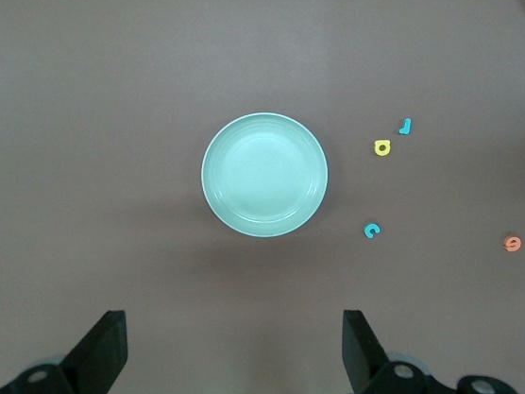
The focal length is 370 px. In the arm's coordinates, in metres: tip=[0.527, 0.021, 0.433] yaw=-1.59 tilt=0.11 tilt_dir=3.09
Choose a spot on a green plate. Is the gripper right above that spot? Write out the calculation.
Green plate: at (265, 165)
Where the gripper would land: (253, 164)
Error right in the picture ≈ 0.020 m
Error up in the picture ≈ -0.002 m
Picture right, in the arm's axes = (cos(yaw), sin(yaw)) = (cos(-1.59), sin(-1.59)) = (-0.019, -1.000)
Picture up, in the arm's axes = (-sin(yaw), cos(yaw)) = (1.000, -0.019)
Move = error right × picture right + error up × picture up = 0.020 × (-0.019, -1.000) + (-0.002) × (1.000, -0.019) = (-0.002, -0.020) m
New position = tip + move = (0.527, 0.021) + (-0.002, -0.020) = (0.525, 0.001) m
Distance to move = √((-0.002)² + (-0.020)²) = 0.02010 m
Lined up (within 0.02 m)? 0.02010 ≥ 0.02, so no
